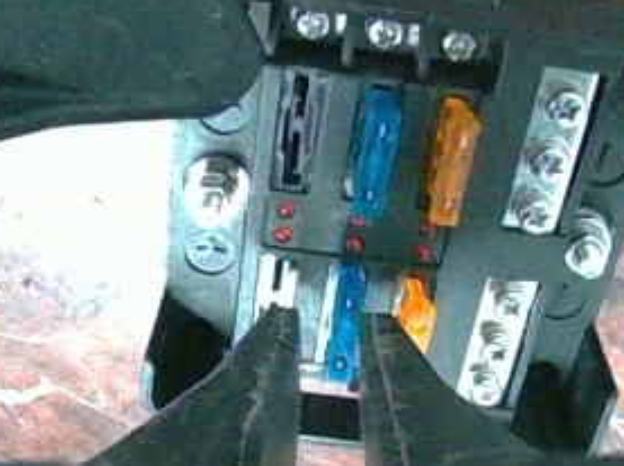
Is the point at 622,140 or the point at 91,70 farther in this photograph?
the point at 622,140

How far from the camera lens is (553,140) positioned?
0.143m

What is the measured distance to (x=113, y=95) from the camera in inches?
4.38

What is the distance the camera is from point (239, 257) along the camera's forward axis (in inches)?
6.21

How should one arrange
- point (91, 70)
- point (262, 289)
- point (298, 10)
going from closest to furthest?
point (91, 70) < point (298, 10) < point (262, 289)

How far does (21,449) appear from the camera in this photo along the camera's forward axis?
0.215 metres

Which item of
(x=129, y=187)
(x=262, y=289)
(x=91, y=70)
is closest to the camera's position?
(x=91, y=70)

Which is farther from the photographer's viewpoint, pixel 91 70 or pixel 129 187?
pixel 129 187

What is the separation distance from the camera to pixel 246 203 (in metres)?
0.151

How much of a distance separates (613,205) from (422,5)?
0.169 feet

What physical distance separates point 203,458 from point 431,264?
0.264 feet

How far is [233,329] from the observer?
165mm

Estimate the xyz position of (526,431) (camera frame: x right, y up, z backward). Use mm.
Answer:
(41, -38, -169)

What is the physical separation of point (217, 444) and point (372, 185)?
0.068 m

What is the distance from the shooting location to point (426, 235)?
15.2 cm

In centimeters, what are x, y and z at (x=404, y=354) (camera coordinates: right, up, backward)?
(1.2, -1.6, -11.7)

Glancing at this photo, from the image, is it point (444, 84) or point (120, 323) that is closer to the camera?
point (444, 84)

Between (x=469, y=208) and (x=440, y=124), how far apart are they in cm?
1.6

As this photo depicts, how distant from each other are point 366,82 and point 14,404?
12.2 cm

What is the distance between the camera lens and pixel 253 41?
116 millimetres

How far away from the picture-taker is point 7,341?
7.84 inches

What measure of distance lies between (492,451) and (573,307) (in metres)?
0.084

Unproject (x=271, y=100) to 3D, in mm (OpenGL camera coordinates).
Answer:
(-6, 21, -140)
